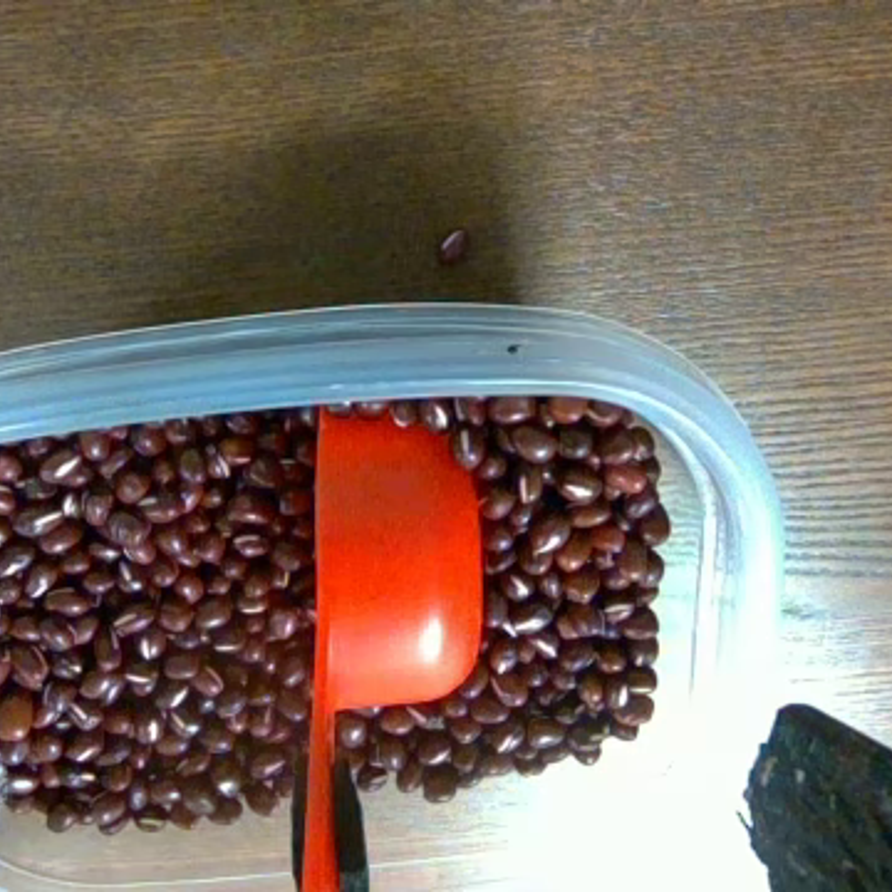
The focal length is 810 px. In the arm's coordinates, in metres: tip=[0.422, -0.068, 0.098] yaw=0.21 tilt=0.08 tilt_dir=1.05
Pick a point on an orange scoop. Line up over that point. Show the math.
Orange scoop: at (397, 494)
Going straight down, the gripper lands at: (368, 563)
Offset right in the picture ≈ 0.005 m
Offset up in the picture ≈ 0.009 m
Picture right, in the arm's axes = (cos(yaw), sin(yaw)) = (cos(0.21), sin(0.21)) = (0.978, 0.208)
Picture up, in the arm's axes = (-sin(yaw), cos(yaw)) = (-0.208, 0.978)
Move = offset right × picture right + offset up × picture up = 0.005 × (0.978, 0.208) + 0.009 × (-0.208, 0.978) = (0.003, 0.010) m
New position = tip + move = (0.422, -0.068) + (0.003, 0.010) = (0.425, -0.058) m
Length of the move = √(0.003² + 0.010²) = 0.010 m
Already lined up (within 0.02 m)? 0.010 < 0.02, so yes
